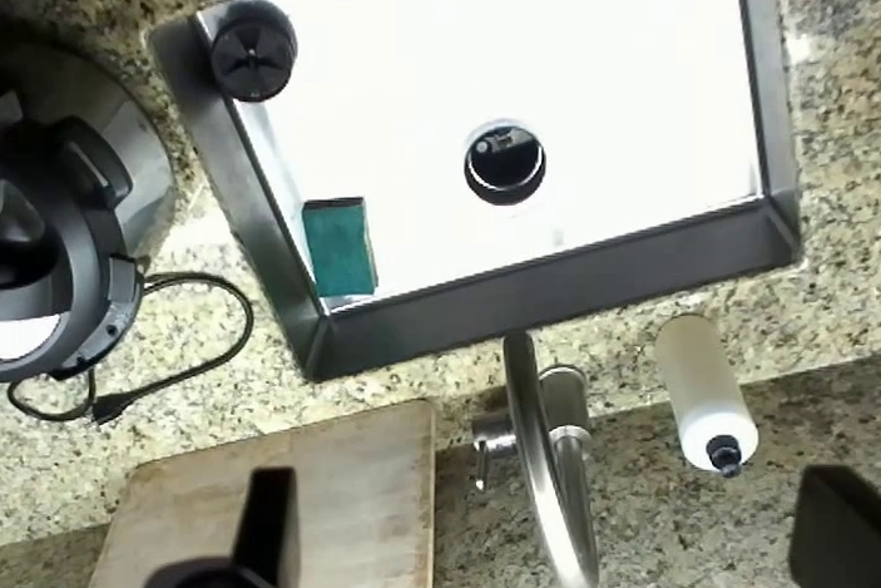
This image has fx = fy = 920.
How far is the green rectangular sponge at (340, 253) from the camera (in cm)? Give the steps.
Actual size ≈ 11.6 cm
Endpoints: (331, 200), (347, 295)
Apparent size = sqrt((347 - 331)^2 + (295 - 200)^2) = 96 px
Distance = focal length * actual size / apparent size = 920 * 11.6 / 96 = 111.2 cm
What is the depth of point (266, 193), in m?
1.030
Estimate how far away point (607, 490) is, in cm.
89.8
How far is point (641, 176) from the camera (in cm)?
100.6
